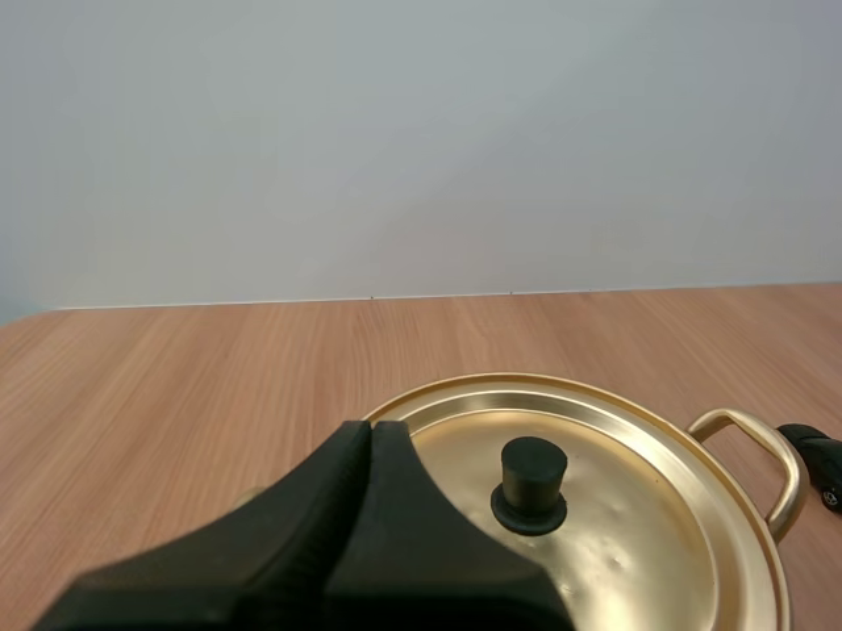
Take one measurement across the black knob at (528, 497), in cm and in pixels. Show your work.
Real size ~ 3.3 cm
Opposite edges: (528, 437), (528, 535)
Apparent size = 535 - 437 = 98 px
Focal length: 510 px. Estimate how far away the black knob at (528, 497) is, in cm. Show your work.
Depth = focal length * real size / apparent size = 510 * 3.3 / 98 = 17.2 cm
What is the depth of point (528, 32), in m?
0.394
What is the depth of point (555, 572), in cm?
16.8
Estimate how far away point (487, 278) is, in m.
0.501
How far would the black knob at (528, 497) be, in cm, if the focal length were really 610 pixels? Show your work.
Depth = focal length * real size / apparent size = 610 * 3.3 / 98 = 20.5 cm
